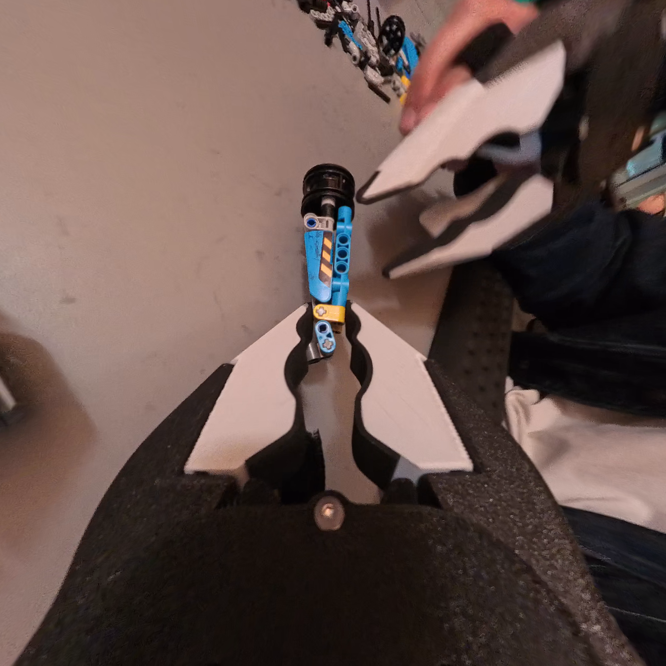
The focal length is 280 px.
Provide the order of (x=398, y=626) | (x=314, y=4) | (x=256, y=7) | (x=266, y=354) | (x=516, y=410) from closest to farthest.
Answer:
(x=398, y=626), (x=266, y=354), (x=256, y=7), (x=314, y=4), (x=516, y=410)

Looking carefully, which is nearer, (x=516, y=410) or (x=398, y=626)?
(x=398, y=626)

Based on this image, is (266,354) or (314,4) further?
(314,4)

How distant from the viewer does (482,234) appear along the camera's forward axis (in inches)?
6.08

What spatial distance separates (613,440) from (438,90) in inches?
14.29

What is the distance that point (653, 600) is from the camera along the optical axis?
0.204 meters

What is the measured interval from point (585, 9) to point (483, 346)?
20.9 centimetres

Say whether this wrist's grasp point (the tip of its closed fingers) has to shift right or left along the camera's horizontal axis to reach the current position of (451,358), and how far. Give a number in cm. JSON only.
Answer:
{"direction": "right", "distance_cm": 9.7}

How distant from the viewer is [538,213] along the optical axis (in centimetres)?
15.9

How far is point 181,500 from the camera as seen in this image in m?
0.057

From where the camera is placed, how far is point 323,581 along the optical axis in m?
0.043

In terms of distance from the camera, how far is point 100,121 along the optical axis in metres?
0.133

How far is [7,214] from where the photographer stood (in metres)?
0.105

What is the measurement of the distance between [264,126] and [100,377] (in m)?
0.188

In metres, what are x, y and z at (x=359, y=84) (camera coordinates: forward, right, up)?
(0.287, 0.028, 0.256)

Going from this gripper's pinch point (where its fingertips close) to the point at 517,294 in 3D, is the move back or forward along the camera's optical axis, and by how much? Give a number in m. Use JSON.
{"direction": "forward", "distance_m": 0.230}

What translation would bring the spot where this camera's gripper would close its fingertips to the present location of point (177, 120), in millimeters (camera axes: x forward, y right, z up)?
(4, -87, 105)

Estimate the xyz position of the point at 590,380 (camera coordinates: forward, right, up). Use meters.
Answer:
(0.340, 0.314, -0.058)

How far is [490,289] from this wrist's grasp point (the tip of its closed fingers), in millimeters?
230

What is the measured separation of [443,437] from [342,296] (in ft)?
0.271

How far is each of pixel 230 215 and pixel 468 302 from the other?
22.2 centimetres

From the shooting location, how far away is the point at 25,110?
0.117 meters

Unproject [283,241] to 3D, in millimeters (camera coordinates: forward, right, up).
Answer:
(180, -32, 59)

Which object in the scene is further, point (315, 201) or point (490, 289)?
point (490, 289)

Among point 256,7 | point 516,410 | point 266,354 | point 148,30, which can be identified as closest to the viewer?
point 266,354

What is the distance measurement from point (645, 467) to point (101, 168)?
467 millimetres

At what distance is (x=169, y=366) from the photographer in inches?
4.91
